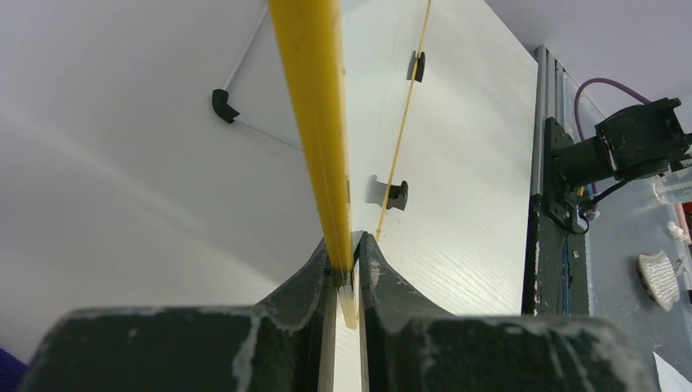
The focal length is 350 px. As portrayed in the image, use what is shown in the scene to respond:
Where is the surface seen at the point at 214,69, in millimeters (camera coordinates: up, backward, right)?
(94, -259, -102)

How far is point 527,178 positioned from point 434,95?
18.5 centimetres

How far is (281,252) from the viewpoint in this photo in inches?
9.62

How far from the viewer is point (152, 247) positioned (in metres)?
0.201

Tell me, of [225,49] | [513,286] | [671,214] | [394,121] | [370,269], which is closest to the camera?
[370,269]

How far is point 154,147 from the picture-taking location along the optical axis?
8.58 inches

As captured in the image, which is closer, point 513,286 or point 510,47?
point 513,286

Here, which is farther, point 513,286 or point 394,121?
point 513,286

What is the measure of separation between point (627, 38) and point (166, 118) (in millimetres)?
786

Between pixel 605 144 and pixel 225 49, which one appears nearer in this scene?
pixel 225 49

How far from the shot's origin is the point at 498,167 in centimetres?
44.4

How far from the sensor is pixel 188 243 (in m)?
0.212

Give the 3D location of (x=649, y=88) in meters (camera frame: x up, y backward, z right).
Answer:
(0.217, -0.698, 0.596)

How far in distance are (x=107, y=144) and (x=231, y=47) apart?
0.121 m

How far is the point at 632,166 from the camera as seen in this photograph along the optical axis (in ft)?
1.442

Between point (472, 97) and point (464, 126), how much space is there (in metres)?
0.062

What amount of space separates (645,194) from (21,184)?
39.33 inches

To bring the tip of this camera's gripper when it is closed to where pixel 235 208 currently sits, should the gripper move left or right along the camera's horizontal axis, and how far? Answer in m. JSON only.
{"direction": "left", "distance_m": 0.076}

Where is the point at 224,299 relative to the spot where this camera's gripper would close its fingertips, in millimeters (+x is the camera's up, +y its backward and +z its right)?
(-44, -65, -76)

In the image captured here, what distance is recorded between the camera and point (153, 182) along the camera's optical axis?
212mm

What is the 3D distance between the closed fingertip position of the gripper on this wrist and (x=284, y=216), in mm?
115

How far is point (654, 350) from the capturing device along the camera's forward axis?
1.784 ft

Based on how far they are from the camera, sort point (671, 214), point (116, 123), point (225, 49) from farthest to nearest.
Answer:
point (671, 214)
point (225, 49)
point (116, 123)

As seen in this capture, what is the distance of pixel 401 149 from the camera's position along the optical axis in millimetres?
347

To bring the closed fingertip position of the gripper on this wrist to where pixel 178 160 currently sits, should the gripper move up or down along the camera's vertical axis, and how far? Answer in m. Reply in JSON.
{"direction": "up", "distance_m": 0.042}

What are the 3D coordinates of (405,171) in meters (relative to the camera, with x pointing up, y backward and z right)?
(0.024, -0.340, 0.052)

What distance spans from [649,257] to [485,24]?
50.2 cm
